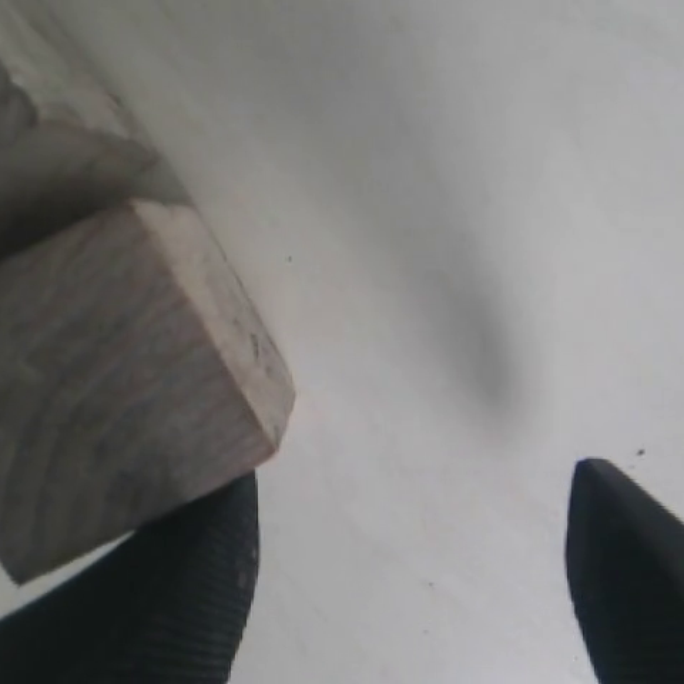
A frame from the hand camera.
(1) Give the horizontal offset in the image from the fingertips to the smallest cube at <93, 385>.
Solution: I'd say 44 mm left.
